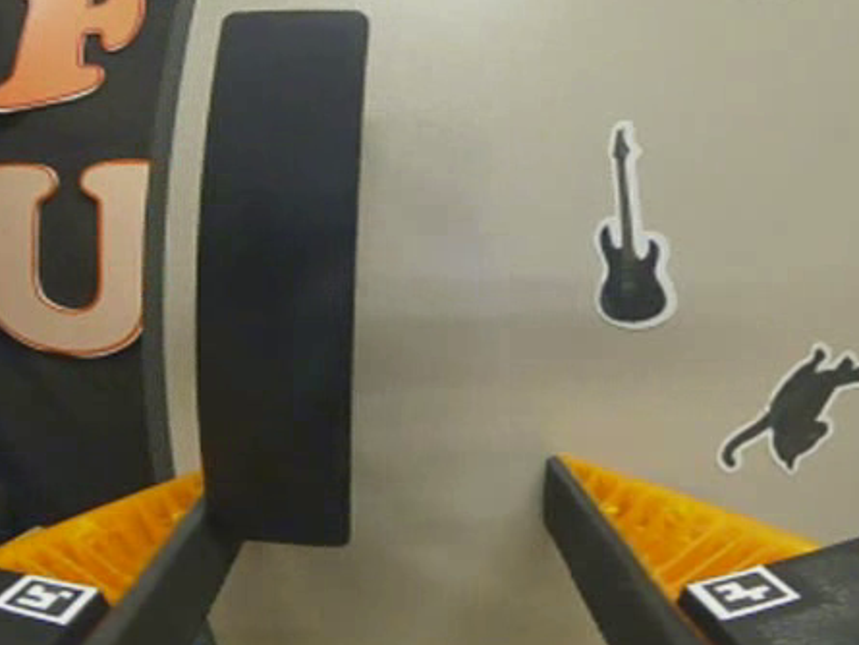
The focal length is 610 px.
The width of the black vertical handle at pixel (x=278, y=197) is 3.1 centimetres.
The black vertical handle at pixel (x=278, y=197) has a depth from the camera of 11.8 centimetres.
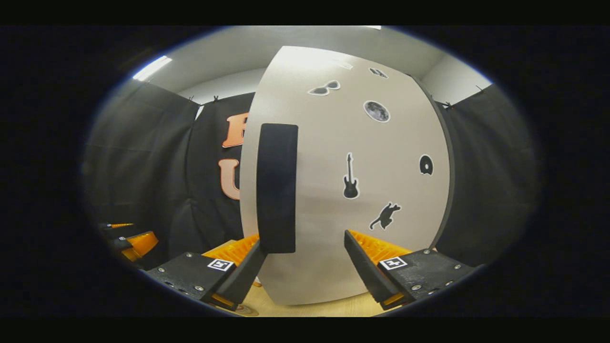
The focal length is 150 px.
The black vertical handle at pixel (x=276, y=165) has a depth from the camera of 11.6 centimetres.
